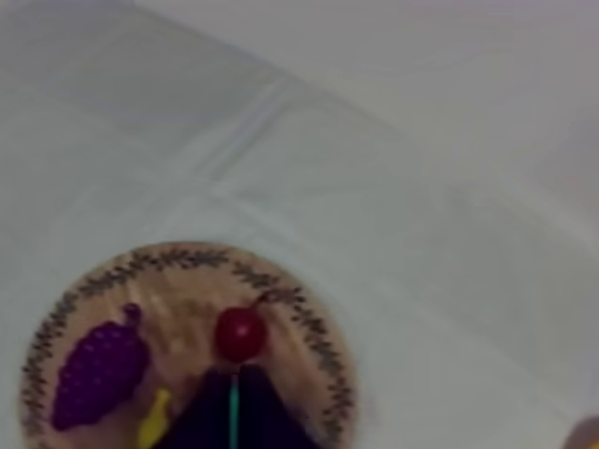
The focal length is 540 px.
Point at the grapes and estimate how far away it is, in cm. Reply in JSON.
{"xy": [101, 376], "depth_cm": 42.8}
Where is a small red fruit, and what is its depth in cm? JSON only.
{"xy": [240, 332], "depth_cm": 44.8}
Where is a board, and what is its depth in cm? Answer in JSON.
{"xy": [190, 281], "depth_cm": 50.8}
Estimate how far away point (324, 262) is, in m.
0.509
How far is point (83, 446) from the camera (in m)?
0.435
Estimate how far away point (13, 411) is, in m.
0.456
